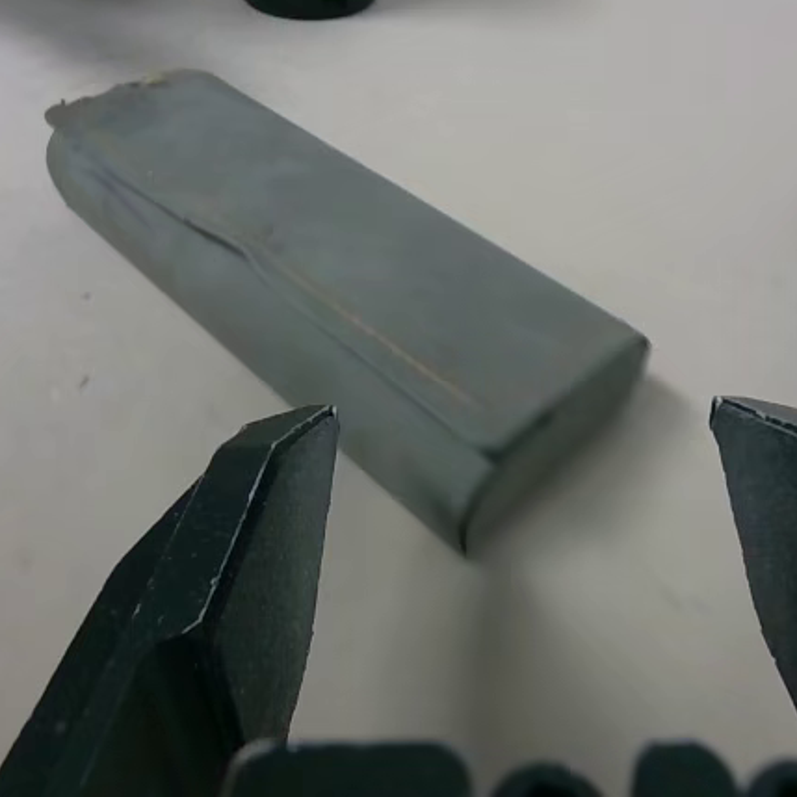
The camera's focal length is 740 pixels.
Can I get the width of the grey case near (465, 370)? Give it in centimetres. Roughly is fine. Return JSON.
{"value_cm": 5}

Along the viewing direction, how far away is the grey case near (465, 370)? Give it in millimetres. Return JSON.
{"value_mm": 137}

